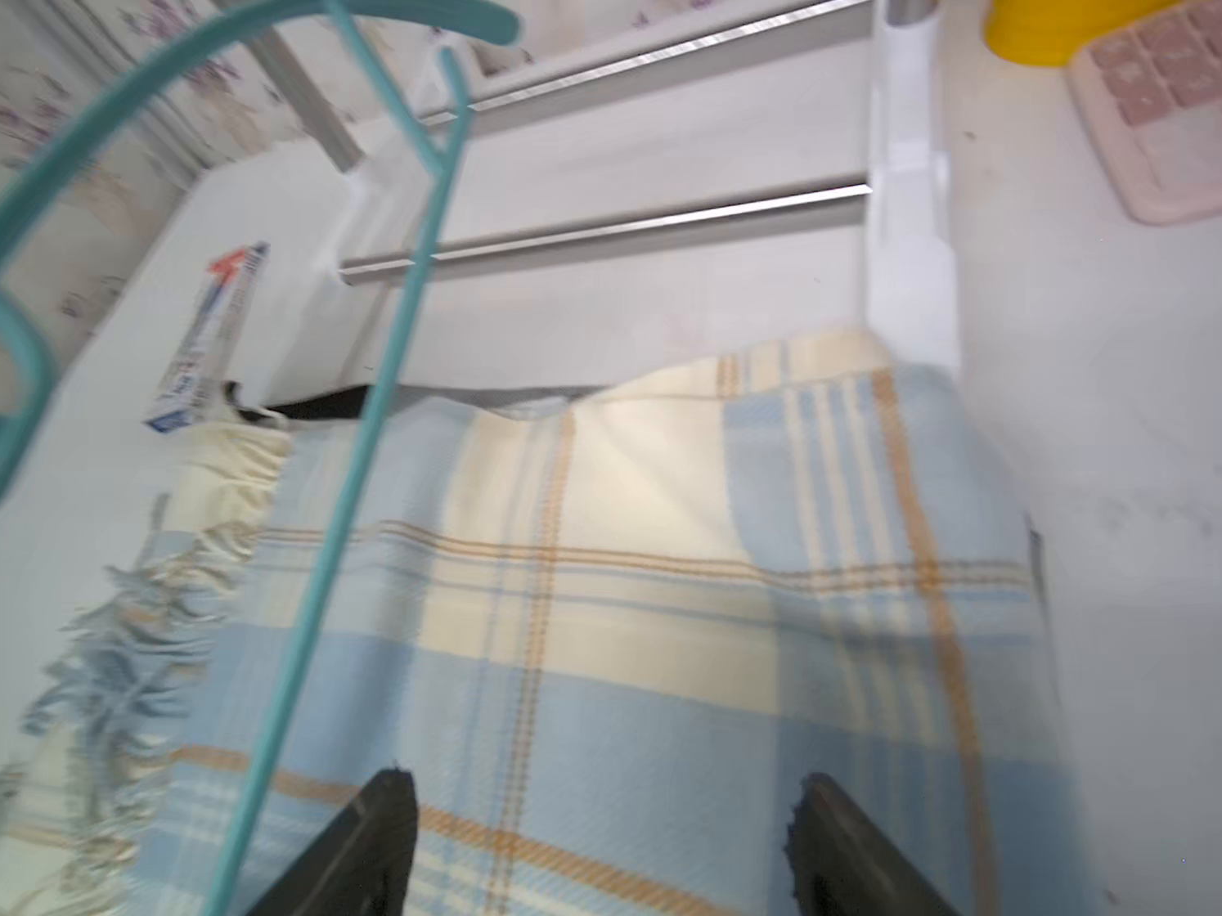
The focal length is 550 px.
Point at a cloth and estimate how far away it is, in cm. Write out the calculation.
Location: (680, 590)
Opposite edges: (314, 657), (1050, 657)
Apparent span = 1050 - 314 = 736 px
Real span ~ 26.7 cm
Depth = focal length * real span / apparent span = 550 * 26.7 / 736 = 20.0 cm
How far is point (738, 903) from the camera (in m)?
0.156
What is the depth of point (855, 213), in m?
0.288
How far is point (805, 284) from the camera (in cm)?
28.1
